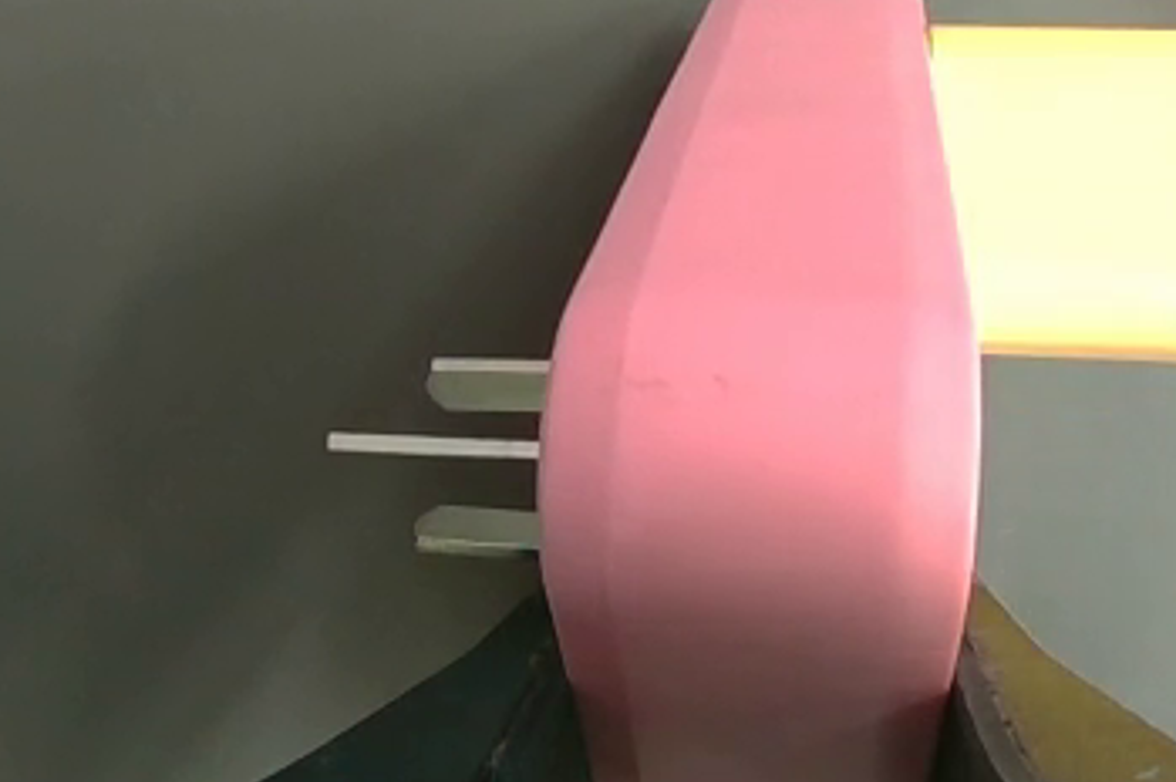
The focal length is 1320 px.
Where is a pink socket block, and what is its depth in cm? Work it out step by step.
Position in the image: (759, 433)
Edges: (542, 510), (970, 526)
Apparent span = sqrt((970 - 542)^2 + (526 - 510)^2) = 428 px
Real span ≈ 3.1 cm
Depth = focal length * real span / apparent span = 1320 * 3.1 / 428 = 9.6 cm
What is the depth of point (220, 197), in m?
0.146
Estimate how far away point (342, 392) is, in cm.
15.7
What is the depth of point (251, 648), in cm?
14.7
